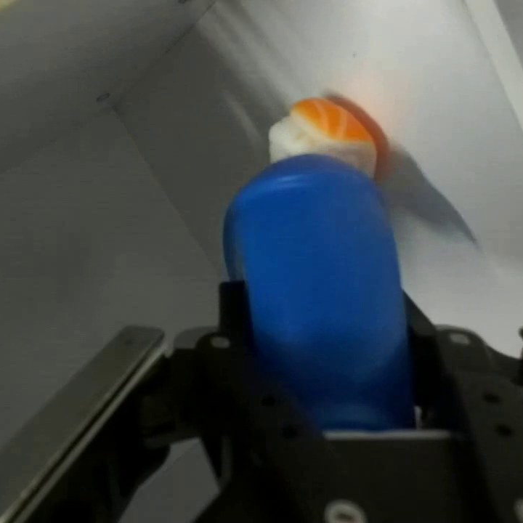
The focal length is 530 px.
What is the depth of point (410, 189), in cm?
18.5
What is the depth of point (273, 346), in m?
0.133
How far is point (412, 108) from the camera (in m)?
0.164
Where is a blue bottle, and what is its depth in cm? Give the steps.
Pixel: (310, 226)
Edge pixels: (248, 307), (400, 286)
Span in the image = sqrt((400 - 248)**2 + (307 - 286)**2) = 153 px
Physical span ~ 4.0 cm
Distance from the camera = focal length * physical span / span in the image = 530 * 4.0 / 153 = 13.9 cm
